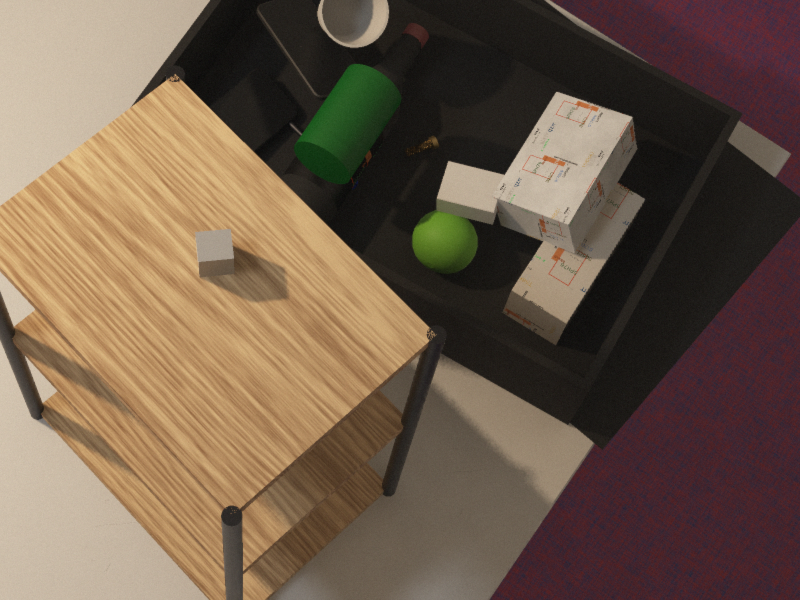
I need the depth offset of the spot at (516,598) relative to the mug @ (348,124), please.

0.82m

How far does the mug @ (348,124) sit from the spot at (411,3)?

0.34m

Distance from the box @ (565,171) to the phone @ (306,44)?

0.34m

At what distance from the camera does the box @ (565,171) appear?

1.80m

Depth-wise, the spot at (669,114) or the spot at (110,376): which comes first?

The spot at (110,376)

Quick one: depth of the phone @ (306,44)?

1.87m

